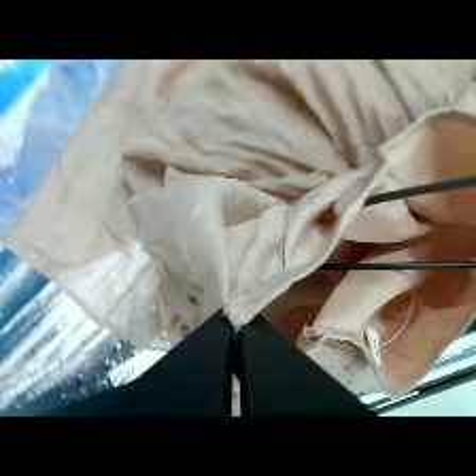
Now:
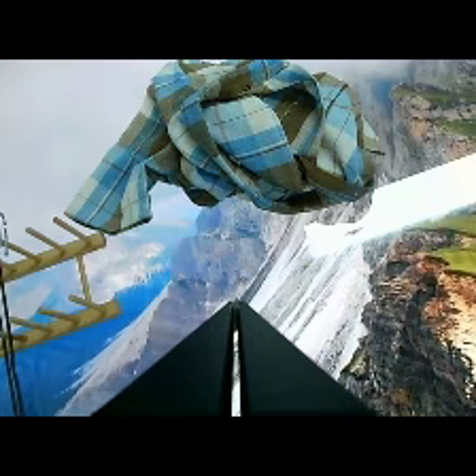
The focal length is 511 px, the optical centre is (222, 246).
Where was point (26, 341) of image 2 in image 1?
out of view
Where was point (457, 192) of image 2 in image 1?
out of view
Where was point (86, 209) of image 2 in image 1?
out of view
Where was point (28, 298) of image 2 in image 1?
out of view
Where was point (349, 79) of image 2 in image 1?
out of view
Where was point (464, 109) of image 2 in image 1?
out of view
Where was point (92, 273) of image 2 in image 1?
out of view
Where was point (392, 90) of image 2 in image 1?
out of view
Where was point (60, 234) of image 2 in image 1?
out of view
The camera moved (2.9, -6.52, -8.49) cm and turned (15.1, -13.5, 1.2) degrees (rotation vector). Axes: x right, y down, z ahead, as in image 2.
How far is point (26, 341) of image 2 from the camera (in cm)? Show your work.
In image 1: out of view, so can't triangulate
Estimated depth: about 69.2 cm
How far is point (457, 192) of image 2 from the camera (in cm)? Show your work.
In image 1: out of view, so can't triangulate
Estimated depth: about 62.8 cm
